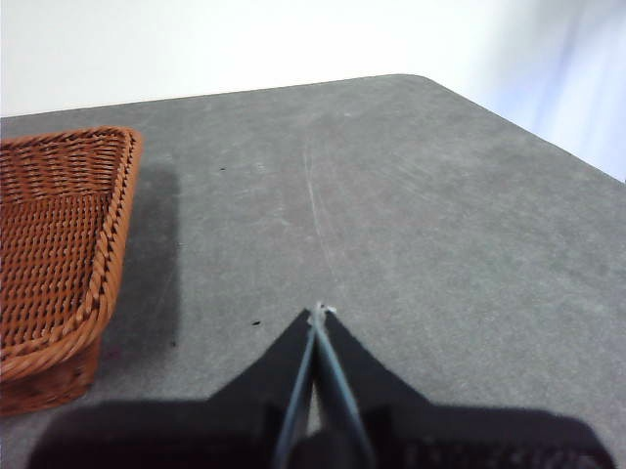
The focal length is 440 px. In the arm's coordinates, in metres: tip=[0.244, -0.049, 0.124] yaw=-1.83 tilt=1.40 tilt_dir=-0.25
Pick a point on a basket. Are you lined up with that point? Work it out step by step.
Basket: at (60, 234)
Spot straight below the gripper: below the picture
Offset right in the picture ≈ -0.214 m
Offset up in the picture ≈ 0.208 m
Picture right, in the arm's axes = (cos(yaw), sin(yaw)) = (cos(-1.83), sin(-1.83)) = (-0.256, -0.967)
Picture up, in the arm's axes = (-sin(yaw), cos(yaw)) = (0.967, -0.256)
Move = offset right × picture right + offset up × picture up = -0.214 × (-0.256, -0.967) + 0.208 × (0.967, -0.256) = (0.256, 0.154) m
New position = tip + move = (0.244, -0.049) + (0.256, 0.154) = (0.500, 0.105) m
Distance to move = √(0.256² + 0.154²) = 0.299 m
Lined up (within 0.02 m)? 0.299 ≥ 0.02, so no
